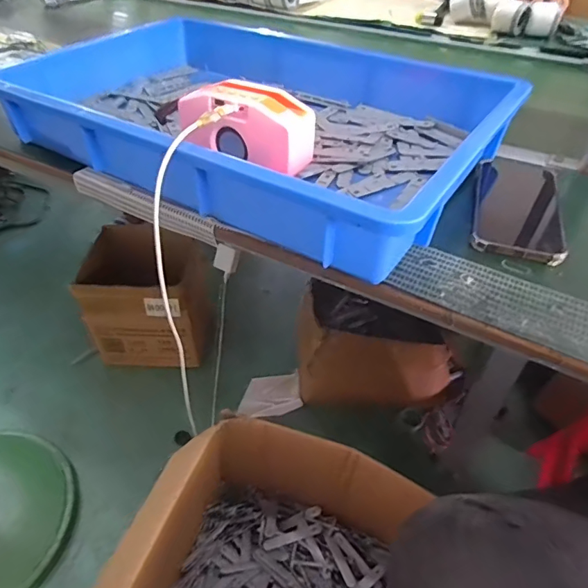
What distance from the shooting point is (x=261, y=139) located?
0.463 meters

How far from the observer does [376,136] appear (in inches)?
23.12

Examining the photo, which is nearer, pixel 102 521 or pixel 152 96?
pixel 152 96

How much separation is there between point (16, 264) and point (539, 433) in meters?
1.711

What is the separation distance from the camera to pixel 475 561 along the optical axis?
37.2 cm

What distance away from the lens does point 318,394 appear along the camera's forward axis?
1130mm

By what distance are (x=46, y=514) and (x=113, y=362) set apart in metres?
0.390

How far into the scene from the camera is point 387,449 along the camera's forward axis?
3.585 ft

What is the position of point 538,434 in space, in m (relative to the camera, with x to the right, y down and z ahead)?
(0.570, 0.330, 1.104)

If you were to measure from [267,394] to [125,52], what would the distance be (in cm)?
88.3

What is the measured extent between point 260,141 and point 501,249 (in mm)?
256

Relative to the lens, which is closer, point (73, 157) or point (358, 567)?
point (73, 157)

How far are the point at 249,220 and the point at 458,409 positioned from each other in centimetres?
90.2

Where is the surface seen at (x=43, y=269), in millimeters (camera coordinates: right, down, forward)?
(-900, -88, 1594)

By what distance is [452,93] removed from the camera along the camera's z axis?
620mm

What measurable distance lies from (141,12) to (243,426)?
112.2 cm

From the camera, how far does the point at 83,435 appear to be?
129.9cm

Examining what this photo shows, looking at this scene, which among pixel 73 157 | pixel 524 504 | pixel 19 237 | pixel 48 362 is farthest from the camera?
pixel 19 237

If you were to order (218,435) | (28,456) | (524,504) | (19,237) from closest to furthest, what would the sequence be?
(524,504) < (218,435) < (28,456) < (19,237)

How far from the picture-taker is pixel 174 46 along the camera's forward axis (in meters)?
0.751

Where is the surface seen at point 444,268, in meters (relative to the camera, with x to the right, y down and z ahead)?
(0.136, -0.023, 0.426)

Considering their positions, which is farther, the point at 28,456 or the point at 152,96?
the point at 28,456

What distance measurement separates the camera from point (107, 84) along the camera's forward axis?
67.7 centimetres
